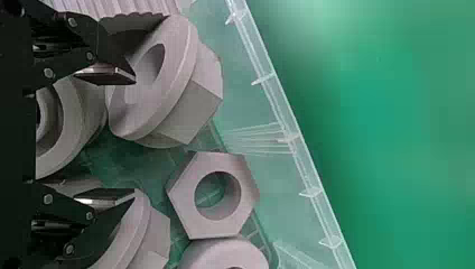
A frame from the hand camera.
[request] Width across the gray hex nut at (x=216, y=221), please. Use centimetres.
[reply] Close to 9.3 cm.
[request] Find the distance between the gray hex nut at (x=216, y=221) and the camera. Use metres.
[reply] It's about 0.244 m away.
